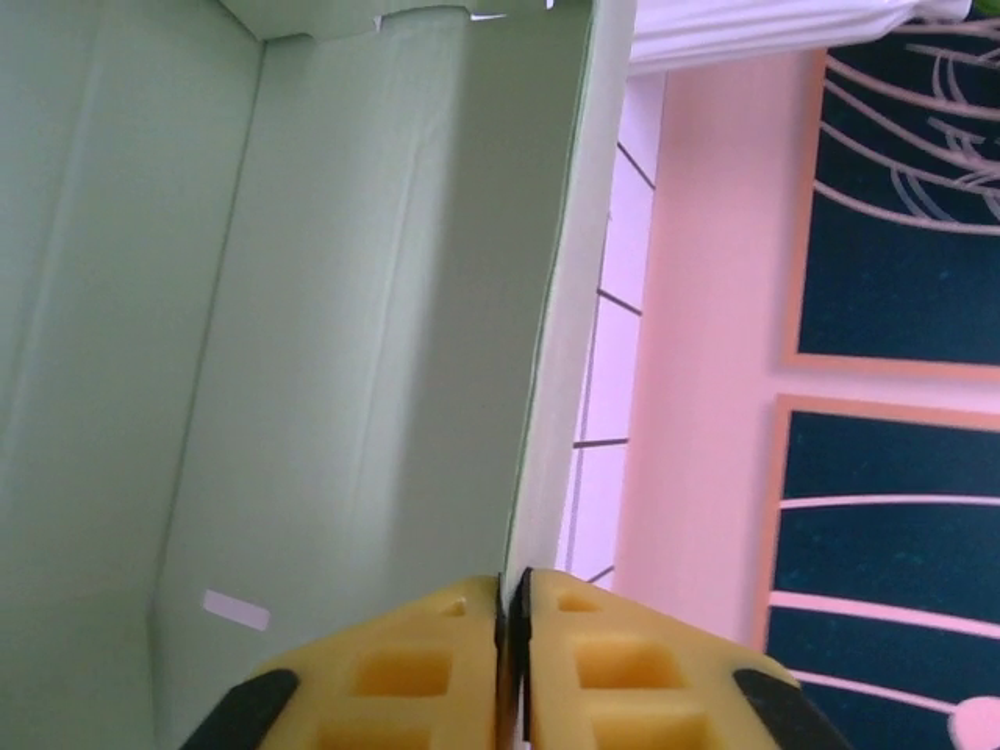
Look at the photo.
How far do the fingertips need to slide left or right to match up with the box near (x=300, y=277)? Left 61 millimetres.
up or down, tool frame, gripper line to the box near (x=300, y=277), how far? Up 19 millimetres.
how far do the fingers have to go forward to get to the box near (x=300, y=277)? About 107 millimetres.
